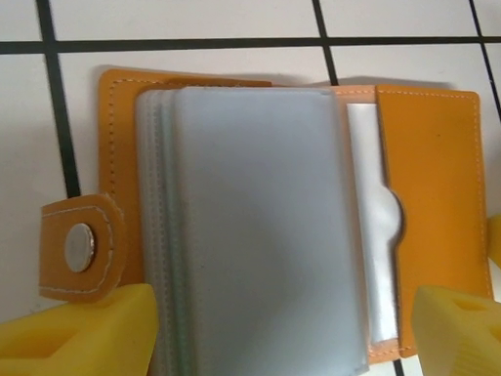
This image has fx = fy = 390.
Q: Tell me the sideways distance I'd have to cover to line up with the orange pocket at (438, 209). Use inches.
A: 2.5 right
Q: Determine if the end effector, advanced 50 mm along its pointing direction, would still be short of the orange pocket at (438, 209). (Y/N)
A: Y
